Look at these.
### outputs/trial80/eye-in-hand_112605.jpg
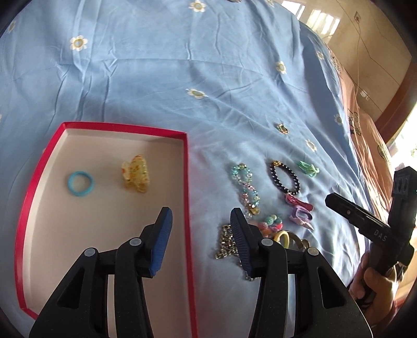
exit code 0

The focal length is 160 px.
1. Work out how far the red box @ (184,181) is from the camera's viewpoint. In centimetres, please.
~20 cm
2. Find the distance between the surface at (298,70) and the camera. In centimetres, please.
~44 cm
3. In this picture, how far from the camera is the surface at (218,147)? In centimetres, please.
~26 cm
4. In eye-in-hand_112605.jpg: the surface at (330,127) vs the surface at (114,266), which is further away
The surface at (330,127)
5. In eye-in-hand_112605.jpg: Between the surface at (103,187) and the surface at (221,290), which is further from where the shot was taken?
The surface at (103,187)
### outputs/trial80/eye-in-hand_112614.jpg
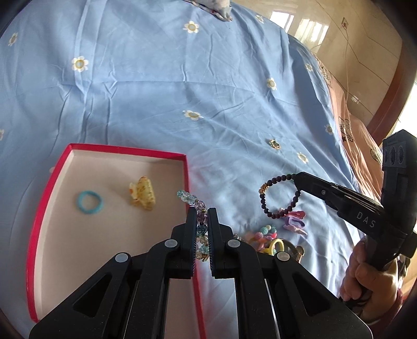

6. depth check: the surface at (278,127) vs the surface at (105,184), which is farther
The surface at (278,127)
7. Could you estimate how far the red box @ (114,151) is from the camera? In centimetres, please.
~23 cm
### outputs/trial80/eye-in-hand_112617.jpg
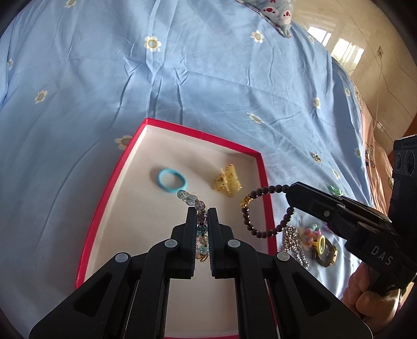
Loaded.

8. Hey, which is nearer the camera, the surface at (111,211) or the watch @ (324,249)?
The surface at (111,211)
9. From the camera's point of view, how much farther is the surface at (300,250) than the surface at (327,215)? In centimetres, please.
~12 cm
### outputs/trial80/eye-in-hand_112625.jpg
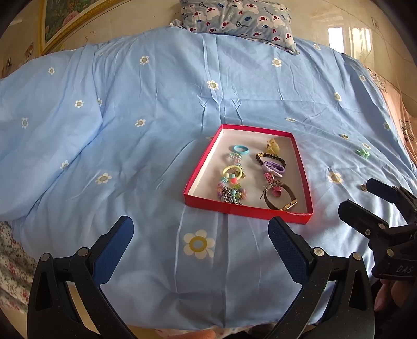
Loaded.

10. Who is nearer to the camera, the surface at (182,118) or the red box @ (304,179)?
The red box @ (304,179)
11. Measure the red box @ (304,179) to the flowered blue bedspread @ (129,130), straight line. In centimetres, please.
~60 cm
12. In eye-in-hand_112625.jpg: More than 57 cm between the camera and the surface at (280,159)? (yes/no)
No
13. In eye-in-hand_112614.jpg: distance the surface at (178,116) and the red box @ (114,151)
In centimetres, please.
~17 cm
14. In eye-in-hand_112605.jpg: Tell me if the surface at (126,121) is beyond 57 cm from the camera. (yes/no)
No
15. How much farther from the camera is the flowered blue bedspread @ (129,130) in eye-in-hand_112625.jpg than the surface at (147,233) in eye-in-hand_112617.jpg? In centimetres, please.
41 cm
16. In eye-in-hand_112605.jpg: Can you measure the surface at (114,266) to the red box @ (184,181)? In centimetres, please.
~14 cm
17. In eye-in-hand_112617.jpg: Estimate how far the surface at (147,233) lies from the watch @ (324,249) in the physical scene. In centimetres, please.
~31 cm
